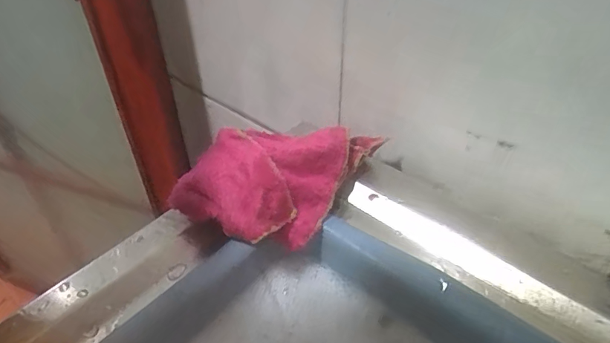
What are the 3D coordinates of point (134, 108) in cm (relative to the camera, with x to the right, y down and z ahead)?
(-21.0, -7.8, 54.1)

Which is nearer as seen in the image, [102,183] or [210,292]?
[210,292]

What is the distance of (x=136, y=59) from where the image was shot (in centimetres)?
48.4

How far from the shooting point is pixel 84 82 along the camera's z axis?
569mm

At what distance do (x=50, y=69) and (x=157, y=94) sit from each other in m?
0.191

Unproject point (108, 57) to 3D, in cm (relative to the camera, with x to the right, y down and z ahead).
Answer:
(-22.8, -13.2, 51.1)

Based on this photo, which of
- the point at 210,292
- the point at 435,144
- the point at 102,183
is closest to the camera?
the point at 210,292

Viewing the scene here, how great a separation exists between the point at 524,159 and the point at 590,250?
0.260 feet

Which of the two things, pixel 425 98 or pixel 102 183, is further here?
pixel 102 183

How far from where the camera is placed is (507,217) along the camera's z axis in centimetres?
33.9

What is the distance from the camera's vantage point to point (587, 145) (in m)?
0.281

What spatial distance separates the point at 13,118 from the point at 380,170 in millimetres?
615

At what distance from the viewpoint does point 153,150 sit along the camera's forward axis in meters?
0.578

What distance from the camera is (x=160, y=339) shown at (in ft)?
1.022

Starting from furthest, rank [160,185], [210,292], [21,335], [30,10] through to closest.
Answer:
[160,185]
[30,10]
[210,292]
[21,335]

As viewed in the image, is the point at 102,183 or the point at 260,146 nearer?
the point at 260,146

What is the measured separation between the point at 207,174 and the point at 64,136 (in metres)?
0.467

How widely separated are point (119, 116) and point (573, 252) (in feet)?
1.752

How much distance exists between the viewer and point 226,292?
320mm

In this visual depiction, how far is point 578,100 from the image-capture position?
260 millimetres

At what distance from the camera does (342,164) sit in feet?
1.131

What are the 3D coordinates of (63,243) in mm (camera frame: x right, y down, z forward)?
(-489, 147, 886)

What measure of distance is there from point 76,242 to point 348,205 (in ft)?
2.383
